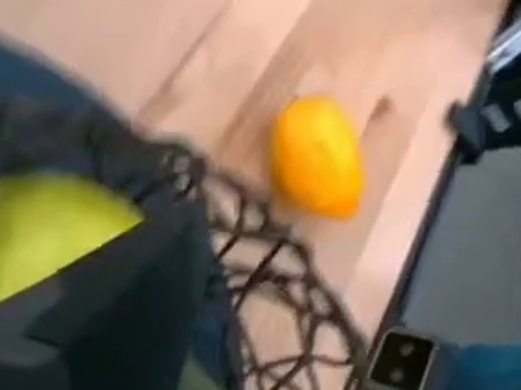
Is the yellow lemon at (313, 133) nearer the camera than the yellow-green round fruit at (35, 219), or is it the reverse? the yellow-green round fruit
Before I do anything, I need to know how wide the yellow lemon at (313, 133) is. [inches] 2.1in
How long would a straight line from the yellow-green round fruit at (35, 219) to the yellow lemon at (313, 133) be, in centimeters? 18.5cm
